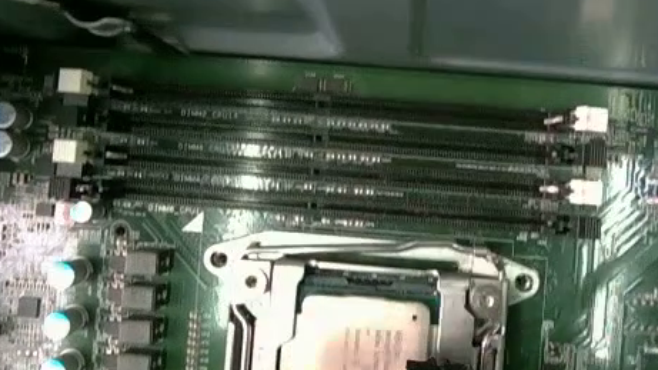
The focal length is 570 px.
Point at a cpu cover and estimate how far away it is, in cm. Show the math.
Position in the image: (378, 270)
Opposite edges: (226, 343), (503, 358)
Apparent size = sqrt((503 - 226)**2 + (358 - 343)**2) = 277 px
Physical size ~ 8.3 cm
Distance from the camera = focal length * physical size / apparent size = 570 * 8.3 / 277 = 17.1 cm
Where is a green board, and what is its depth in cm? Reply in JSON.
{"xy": [637, 303], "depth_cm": 17.4}
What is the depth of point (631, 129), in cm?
17.5
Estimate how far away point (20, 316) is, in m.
0.17
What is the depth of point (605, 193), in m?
0.17
